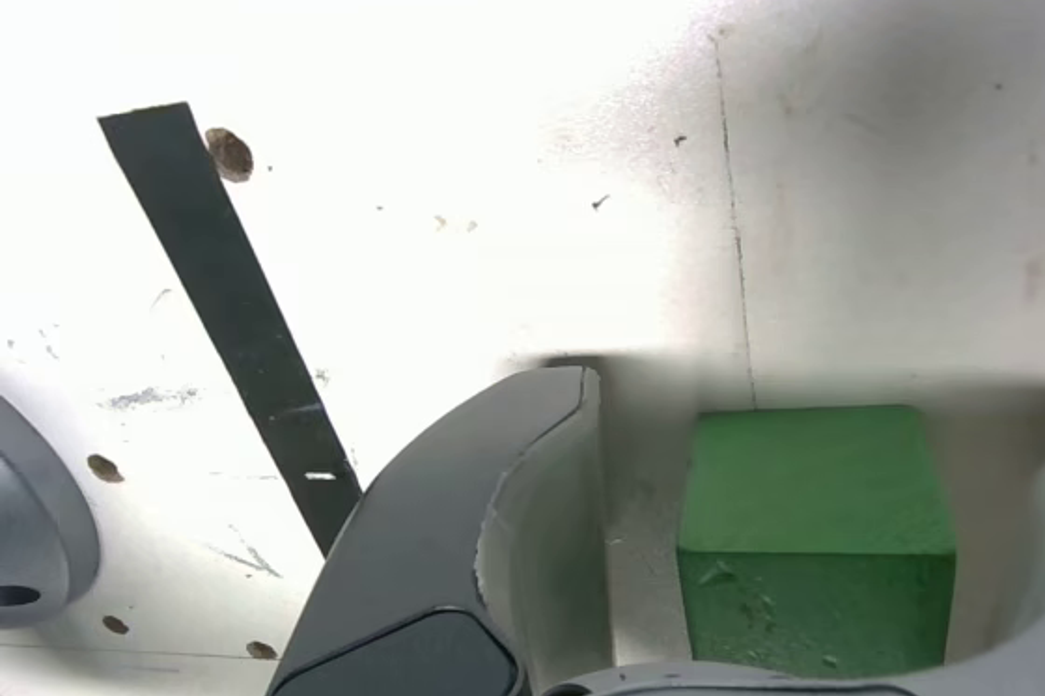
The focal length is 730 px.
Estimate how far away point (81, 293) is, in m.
0.155
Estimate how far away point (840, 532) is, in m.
0.108
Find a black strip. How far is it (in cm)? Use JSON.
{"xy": [159, 152], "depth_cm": 13.2}
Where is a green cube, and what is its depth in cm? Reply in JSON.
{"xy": [814, 530], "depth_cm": 10.9}
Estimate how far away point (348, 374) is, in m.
0.153
